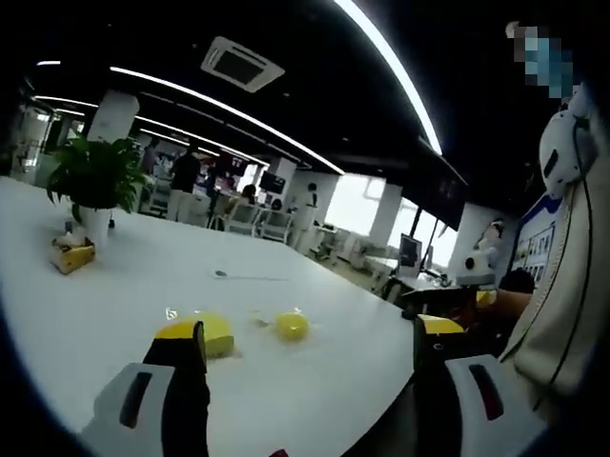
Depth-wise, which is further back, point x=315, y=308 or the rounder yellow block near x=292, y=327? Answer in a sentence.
Of the pair point x=315, y=308 and the rounder yellow block near x=292, y=327, the one farther out is point x=315, y=308.
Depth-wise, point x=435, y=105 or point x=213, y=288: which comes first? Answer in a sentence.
Of point x=435, y=105 and point x=213, y=288, the one in front from the camera's view is point x=213, y=288.
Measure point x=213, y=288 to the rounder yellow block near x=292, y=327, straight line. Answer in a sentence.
The distance separating point x=213, y=288 and the rounder yellow block near x=292, y=327 is roughly 0.8 feet.
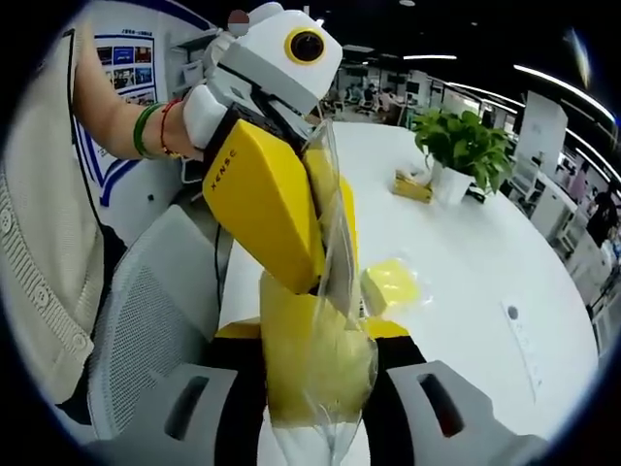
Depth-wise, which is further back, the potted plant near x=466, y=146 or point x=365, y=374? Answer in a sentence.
Of the pair the potted plant near x=466, y=146 and point x=365, y=374, the one farther out is the potted plant near x=466, y=146.
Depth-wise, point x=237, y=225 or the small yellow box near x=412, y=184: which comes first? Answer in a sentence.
Of point x=237, y=225 and the small yellow box near x=412, y=184, the one in front from the camera's view is point x=237, y=225.
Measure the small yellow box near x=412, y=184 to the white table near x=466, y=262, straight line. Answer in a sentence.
The distance separating the small yellow box near x=412, y=184 and the white table near x=466, y=262 is roughly 0.9 feet.
